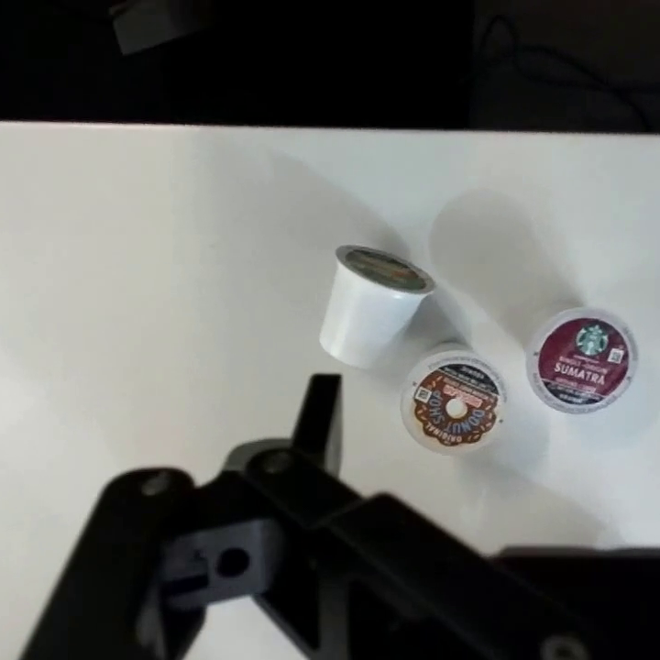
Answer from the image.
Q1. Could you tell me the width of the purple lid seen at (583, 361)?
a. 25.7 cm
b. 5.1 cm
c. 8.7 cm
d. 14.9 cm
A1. b.

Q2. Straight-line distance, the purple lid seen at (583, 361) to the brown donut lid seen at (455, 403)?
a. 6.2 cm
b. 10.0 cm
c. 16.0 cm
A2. a.

